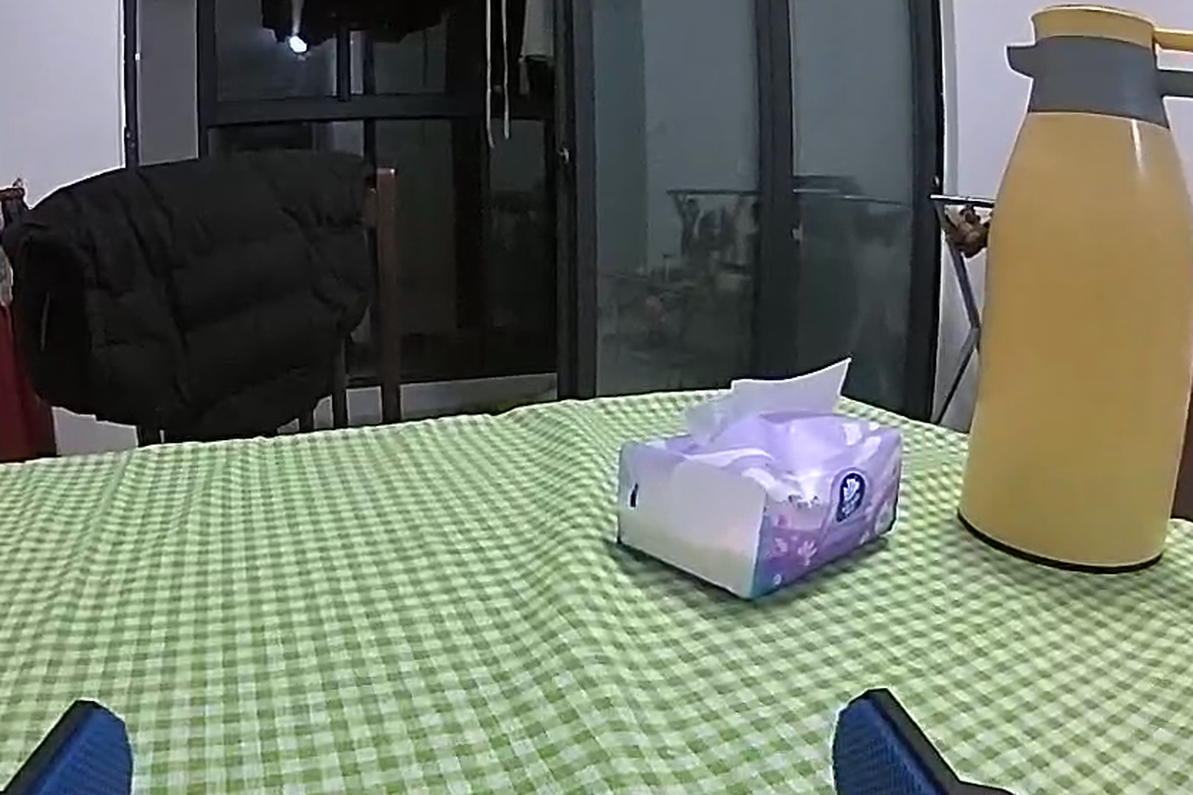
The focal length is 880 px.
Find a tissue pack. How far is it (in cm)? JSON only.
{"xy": [756, 500], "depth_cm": 37.9}
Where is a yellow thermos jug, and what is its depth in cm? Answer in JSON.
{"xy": [1098, 308], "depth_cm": 37.3}
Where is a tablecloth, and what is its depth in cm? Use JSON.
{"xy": [435, 650], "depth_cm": 36.4}
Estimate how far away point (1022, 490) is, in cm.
42.1
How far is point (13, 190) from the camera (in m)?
1.485
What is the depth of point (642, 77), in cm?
208.1
